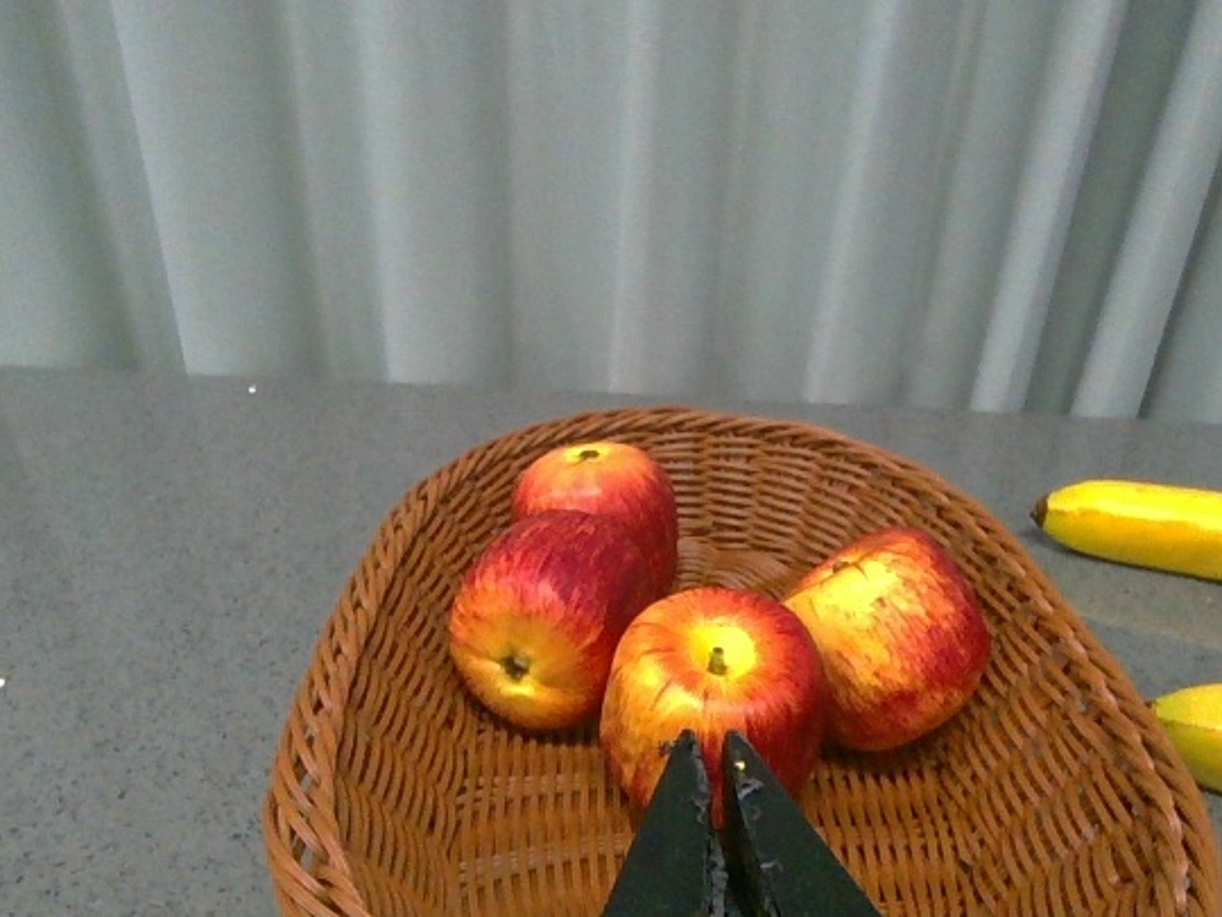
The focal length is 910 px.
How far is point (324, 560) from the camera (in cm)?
43.7
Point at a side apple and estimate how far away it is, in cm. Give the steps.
Location: (548, 598)
Opposite edges: (496, 714), (591, 513)
Size in pixels = √((591 - 496)² + (714 - 513)²) = 222 px
Actual size ≈ 7.6 cm
Distance = focal length · actual size / size in pixels = 910 · 7.6 / 222 = 31.2 cm
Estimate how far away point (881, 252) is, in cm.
60.1
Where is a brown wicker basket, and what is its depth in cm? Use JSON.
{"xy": [1030, 843], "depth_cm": 25.3}
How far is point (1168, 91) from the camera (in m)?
0.551
